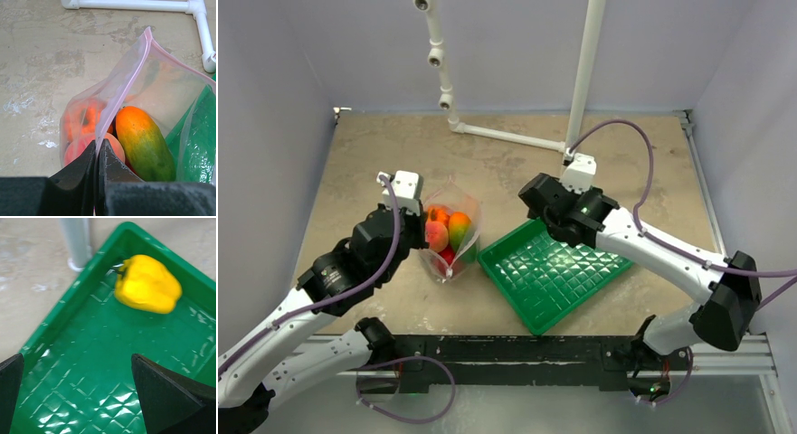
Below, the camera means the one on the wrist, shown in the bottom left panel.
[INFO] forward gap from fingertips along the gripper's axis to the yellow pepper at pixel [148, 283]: 13.3 centimetres
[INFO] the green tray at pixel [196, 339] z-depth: 31.0 centimetres
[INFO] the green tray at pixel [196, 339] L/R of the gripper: right
